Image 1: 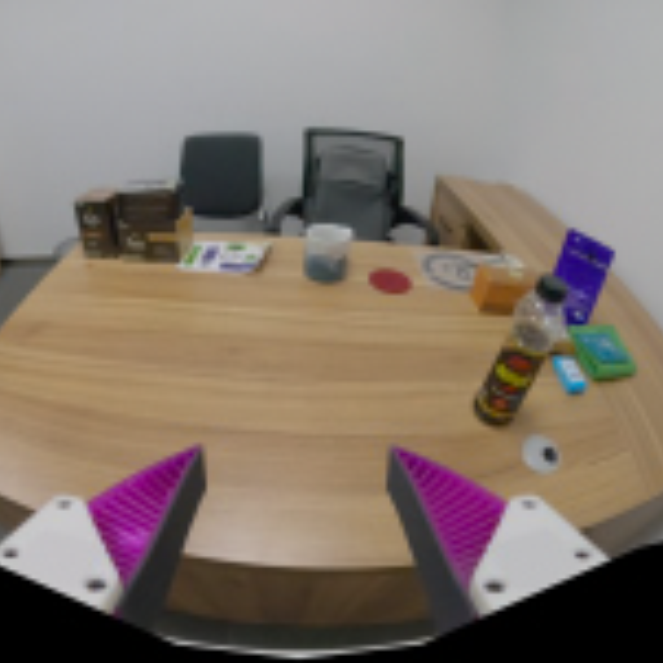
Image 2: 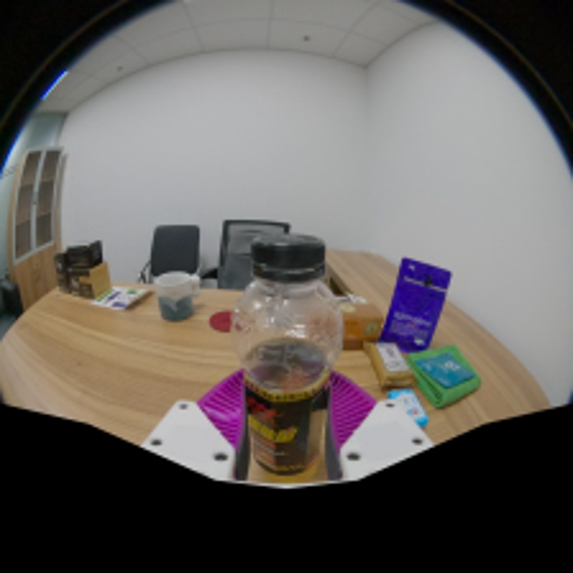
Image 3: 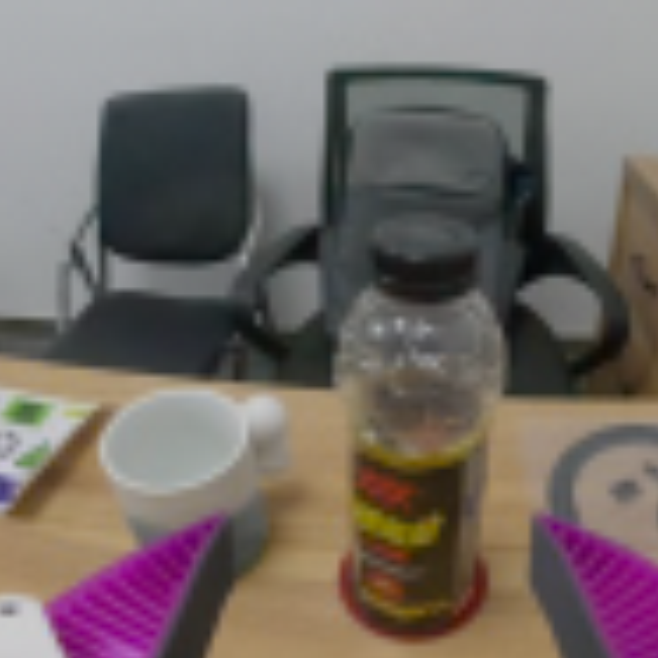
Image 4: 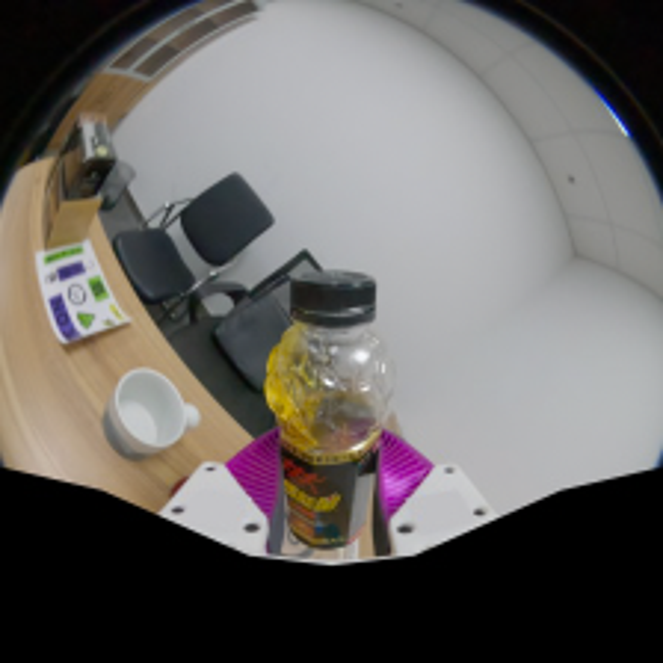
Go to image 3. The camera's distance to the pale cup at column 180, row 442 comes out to 15in.
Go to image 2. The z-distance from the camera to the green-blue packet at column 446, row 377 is 12in.
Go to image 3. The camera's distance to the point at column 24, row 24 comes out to 58in.
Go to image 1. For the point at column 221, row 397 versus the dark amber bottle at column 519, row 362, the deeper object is the point at column 221, row 397.
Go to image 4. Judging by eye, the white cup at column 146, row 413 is 10in from the camera.
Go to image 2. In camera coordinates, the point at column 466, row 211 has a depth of 26in.
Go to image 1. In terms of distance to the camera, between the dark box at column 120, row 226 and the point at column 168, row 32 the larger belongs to the point at column 168, row 32.
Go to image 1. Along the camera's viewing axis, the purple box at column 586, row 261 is 26in out.
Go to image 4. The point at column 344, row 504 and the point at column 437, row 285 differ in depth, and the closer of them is the point at column 344, row 504.
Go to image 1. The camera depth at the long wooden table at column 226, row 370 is 22in.
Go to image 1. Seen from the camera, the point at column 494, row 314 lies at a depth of 29in.
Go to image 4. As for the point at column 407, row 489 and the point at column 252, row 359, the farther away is the point at column 252, row 359.
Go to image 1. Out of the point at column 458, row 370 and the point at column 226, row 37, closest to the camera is the point at column 458, row 370.
